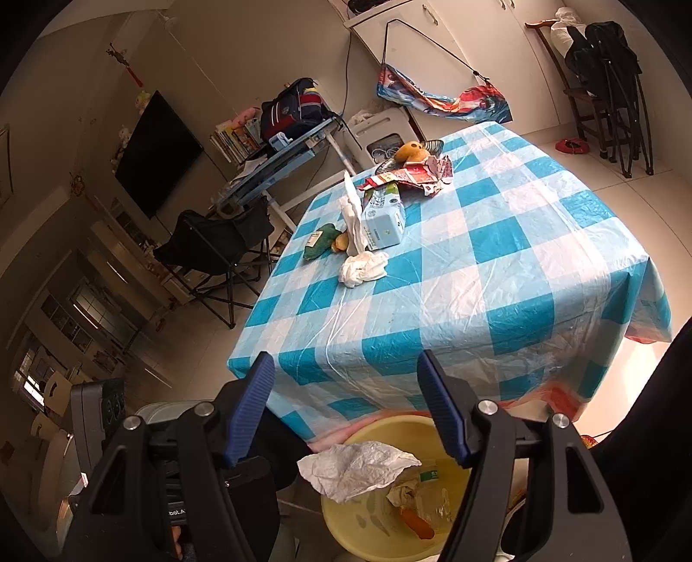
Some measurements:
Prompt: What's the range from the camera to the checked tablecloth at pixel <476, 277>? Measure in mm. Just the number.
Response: 208

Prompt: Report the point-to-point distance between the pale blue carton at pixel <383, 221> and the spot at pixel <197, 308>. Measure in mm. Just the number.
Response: 2506

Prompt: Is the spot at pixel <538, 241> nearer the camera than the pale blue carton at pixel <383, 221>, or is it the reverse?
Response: spot at pixel <538, 241>

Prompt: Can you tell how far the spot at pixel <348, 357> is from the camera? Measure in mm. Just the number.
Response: 240

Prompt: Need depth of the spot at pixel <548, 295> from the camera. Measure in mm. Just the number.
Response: 153

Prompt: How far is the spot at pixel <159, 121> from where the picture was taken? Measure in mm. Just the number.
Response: 1364

